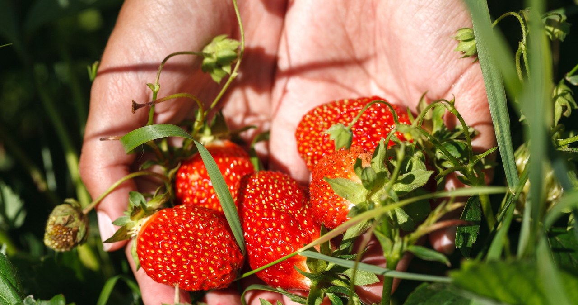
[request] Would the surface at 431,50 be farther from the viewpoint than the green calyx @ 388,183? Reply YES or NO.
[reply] YES.
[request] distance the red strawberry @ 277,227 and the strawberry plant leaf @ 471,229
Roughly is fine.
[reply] 7 centimetres.
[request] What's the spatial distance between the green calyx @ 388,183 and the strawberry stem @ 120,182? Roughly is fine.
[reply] 12 centimetres.
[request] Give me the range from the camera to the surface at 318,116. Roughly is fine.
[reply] 31 centimetres.
